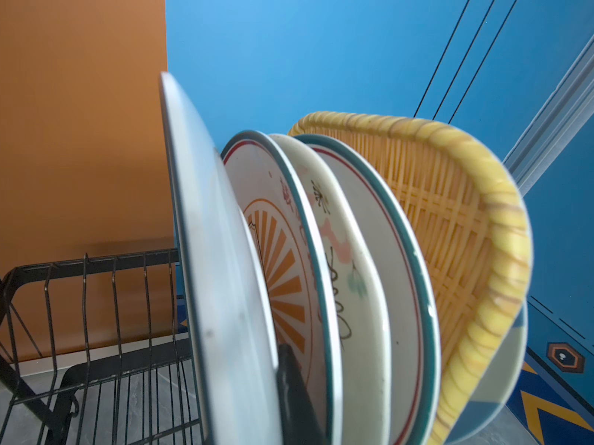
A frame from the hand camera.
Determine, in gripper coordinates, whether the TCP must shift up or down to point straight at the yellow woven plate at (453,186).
up
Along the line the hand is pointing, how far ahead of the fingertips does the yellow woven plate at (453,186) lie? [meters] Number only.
0.041
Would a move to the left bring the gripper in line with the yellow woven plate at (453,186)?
no
